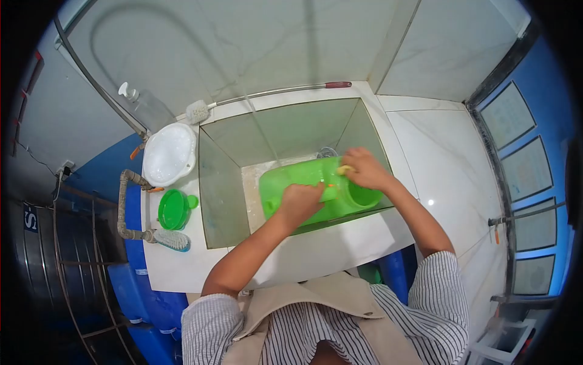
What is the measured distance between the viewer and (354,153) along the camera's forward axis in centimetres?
42.1

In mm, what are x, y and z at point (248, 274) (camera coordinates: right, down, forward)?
(-88, 174, 317)

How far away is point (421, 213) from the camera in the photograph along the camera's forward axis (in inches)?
12.46

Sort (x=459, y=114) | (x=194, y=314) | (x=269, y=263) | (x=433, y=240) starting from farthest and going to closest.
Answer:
(x=459, y=114) → (x=269, y=263) → (x=433, y=240) → (x=194, y=314)

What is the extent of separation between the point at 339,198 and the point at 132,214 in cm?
70.1

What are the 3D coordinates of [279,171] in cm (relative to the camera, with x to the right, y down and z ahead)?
(-4.0, -2.7, 47.2)

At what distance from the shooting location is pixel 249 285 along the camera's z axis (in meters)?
0.439

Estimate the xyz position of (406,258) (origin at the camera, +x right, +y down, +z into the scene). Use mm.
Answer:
(501, 345, 682)

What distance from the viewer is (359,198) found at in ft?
1.917

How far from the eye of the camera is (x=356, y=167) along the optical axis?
15.89 inches

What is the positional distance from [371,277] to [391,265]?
0.852ft

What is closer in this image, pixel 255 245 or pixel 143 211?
pixel 255 245

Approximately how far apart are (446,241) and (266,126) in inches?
26.98

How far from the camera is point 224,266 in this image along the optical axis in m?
0.313

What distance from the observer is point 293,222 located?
0.361 meters

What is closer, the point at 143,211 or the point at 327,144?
the point at 143,211

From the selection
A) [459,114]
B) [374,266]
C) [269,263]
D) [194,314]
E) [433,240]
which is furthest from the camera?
[374,266]

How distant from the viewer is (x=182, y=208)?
1.473ft

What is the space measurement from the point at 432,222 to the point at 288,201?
309 millimetres

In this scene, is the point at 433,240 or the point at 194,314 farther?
the point at 433,240

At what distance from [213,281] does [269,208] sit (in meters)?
0.202

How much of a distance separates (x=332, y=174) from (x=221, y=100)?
45.4cm

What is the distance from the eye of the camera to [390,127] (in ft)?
1.862
